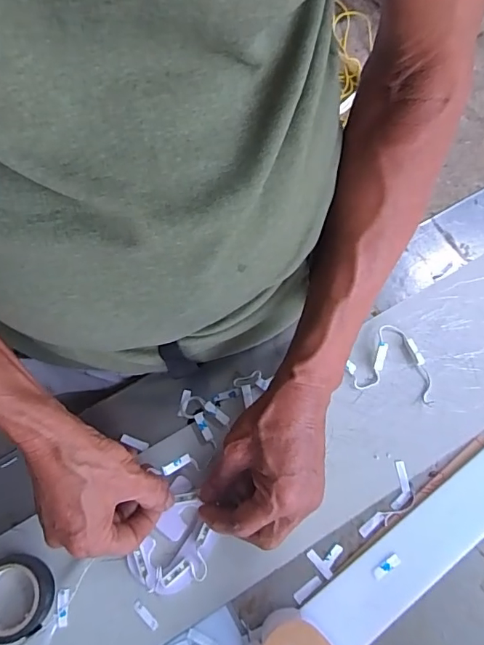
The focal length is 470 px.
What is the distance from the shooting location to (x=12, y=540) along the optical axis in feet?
1.289

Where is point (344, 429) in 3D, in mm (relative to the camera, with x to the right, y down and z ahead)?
(92, 97, 428)

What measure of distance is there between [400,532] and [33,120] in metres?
0.391

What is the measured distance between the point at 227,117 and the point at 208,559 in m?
0.331

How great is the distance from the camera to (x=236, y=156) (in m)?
0.242

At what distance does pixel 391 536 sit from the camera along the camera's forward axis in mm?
393

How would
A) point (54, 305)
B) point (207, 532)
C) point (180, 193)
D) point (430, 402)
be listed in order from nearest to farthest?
point (180, 193) < point (54, 305) < point (207, 532) < point (430, 402)

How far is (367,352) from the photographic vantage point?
449 millimetres

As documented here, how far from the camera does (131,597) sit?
37.8 centimetres

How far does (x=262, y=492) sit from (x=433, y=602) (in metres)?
0.178

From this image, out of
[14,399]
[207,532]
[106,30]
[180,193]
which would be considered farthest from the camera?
[207,532]

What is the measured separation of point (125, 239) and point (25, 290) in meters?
0.066

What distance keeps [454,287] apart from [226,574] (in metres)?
0.342

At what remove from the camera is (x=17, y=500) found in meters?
0.414

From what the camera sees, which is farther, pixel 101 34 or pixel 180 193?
pixel 180 193

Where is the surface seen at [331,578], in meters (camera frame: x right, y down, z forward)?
(0.073, 0.208, 0.384)

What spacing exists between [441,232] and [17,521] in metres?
0.492

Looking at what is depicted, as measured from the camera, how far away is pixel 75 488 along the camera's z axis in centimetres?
32.2

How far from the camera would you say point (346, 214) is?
1.112ft

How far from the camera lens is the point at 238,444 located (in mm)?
356

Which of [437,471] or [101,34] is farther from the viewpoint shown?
[437,471]

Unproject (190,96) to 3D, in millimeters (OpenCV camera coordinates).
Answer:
(-25, -107, 224)

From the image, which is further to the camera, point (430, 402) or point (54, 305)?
point (430, 402)
